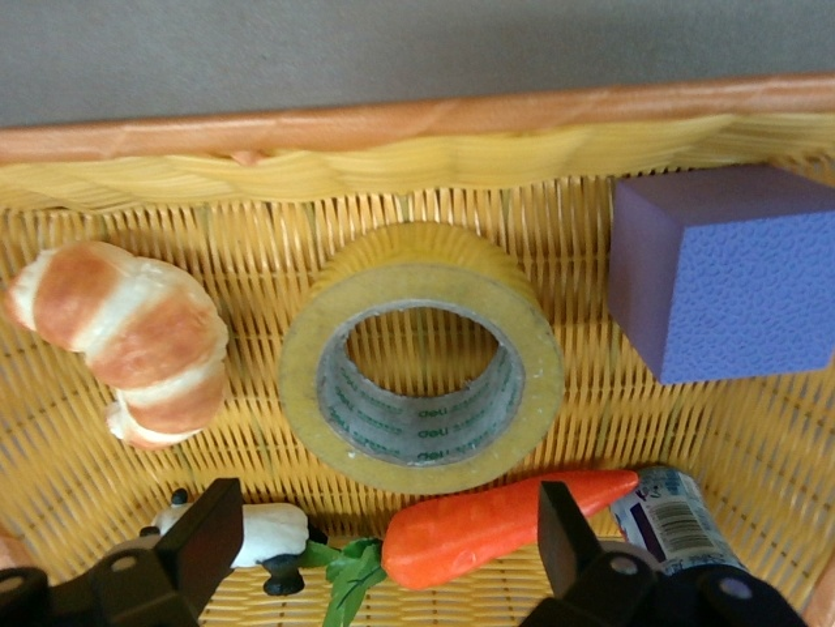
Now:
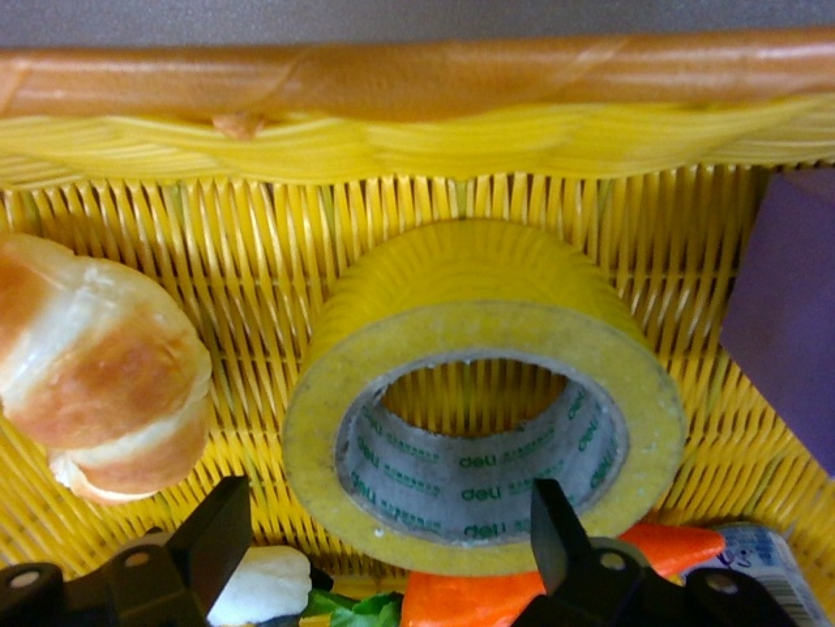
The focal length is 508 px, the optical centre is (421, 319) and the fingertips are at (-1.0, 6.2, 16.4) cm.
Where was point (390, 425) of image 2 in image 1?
[364, 386]
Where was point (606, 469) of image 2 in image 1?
[513, 396]
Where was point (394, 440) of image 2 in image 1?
[367, 396]
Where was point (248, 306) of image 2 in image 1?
[255, 294]
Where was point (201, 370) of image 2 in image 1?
[221, 336]
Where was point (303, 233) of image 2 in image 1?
[293, 238]
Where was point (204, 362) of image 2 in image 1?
[223, 331]
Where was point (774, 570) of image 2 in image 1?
[678, 498]
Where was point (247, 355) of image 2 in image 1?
[254, 335]
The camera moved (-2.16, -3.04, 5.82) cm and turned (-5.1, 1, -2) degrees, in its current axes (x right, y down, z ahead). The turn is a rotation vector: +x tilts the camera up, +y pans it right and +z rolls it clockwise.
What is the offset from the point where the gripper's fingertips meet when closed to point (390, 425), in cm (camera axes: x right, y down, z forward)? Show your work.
Match in image 1: (364, 386)
Lens distortion: small
Without the rotation = (364, 386) rotated by (5.1, -1, 2) degrees = (354, 338)
Disparity in y = 338 − 425 = -87 px
Pixels from centre = 338 − 319 = 19 px
Depth = (focal length × move down − pixels from centre × move ahead) ÷ disparity = (508 × (-3.04) − 19 × 5.82) ÷ (-87) = (-1544.32 − 110.58) ÷ (-87) = -1654.9 ÷ (-87) = 19.0 cm
Right of the camera = (x − centre x) × depth ÷ focal length = (390 − 421) × 19.0 ÷ 508 = -1.2 cm
Down from the camera = (y − centre y) × depth ÷ focal length = (425 − 319) × 19.0 ÷ 508 = 4.0 cm
From the fingertips = (right, down, depth) − fingertips = (-1.2, 4.0, 19.0) − (-1.0, 6.2, 16.4) = (-0.2, -2.2, 2.6) cm
Between the fingers? no
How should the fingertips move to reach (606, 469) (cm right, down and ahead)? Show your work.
Match in image 1: (513, 396)
Lens distortion: small
Without the rotation = (513, 396) rotated by (5.1, -1, 2) degrees = (501, 353)
Disparity in y = 353 − 469 = -116 px
Pixels from centre = 353 − 319 = 34 px
Depth = (focal length × move down − pixels from centre × move ahead) ÷ disparity = (508 × (-3.04) − 34 × 5.82) ÷ (-116) = (-1544.32 − 197.88) ÷ (-116) = -1742.2 ÷ (-116) = 15.0 cm
Right of the camera = (x − centre x) × depth ÷ focal length = (606 − 421) × 15.0 ÷ 508 = 5.5 cm
Down from the camera = (y − centre y) × depth ÷ focal length = (469 − 319) × 15.0 ÷ 508 = 4.4 cm
From the fingertips = (right, down, depth) − fingertips = (5.5, 4.4, 15.0) − (-1.0, 6.2, 16.4) = (6.5, -1.8, -1.4) cm
Between the fingers? no
